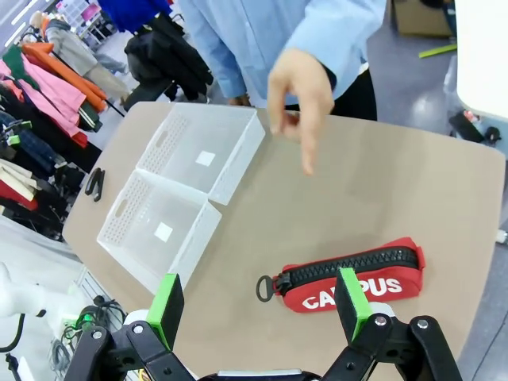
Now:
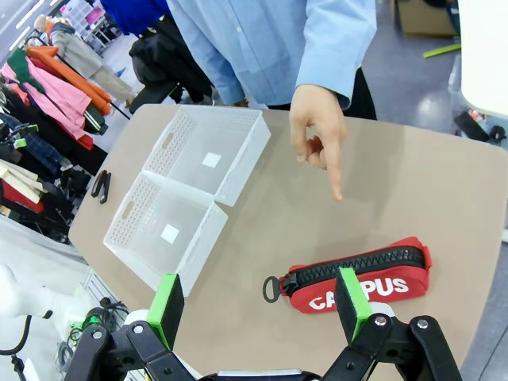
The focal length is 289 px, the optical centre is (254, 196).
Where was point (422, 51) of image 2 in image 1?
[418, 52]
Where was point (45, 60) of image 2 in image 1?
[40, 57]
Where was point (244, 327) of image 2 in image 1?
[238, 326]
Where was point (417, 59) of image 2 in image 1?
[413, 59]
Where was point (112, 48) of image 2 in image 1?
[107, 44]
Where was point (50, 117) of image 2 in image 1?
[44, 114]
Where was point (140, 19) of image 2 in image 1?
[136, 16]
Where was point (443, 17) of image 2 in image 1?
[439, 18]
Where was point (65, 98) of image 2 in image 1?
[60, 95]
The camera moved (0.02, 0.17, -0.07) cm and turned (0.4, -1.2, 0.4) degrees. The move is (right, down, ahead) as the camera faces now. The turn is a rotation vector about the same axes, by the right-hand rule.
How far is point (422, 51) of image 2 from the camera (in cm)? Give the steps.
Same point in image 1: (418, 52)
Lens distortion: too large to triangulate
Depth by eye ≈ 160.5 cm
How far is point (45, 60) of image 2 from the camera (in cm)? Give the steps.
Same point in image 1: (40, 57)
Lens distortion: too large to triangulate
Depth by eye ≈ 130.7 cm
